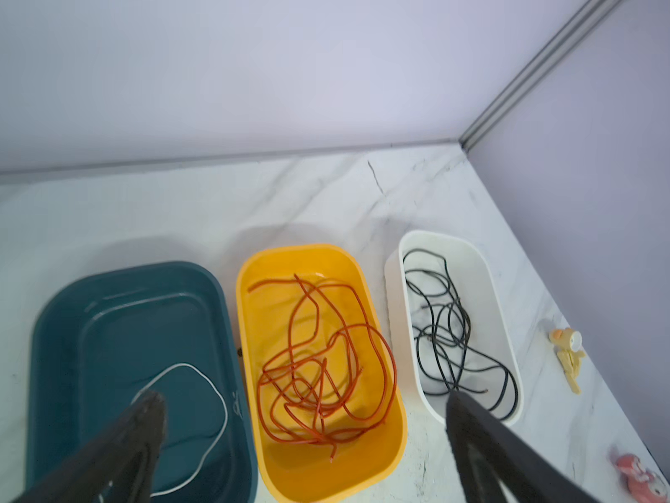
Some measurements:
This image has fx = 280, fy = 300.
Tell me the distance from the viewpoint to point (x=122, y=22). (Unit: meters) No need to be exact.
around 0.26 m

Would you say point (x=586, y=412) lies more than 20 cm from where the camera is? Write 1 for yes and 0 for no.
1

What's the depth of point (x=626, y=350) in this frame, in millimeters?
around 581 mm

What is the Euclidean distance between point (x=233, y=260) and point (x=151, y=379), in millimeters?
around 161 mm

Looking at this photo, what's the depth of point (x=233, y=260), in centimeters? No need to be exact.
around 38 cm

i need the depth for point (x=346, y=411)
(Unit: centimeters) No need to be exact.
around 36 cm

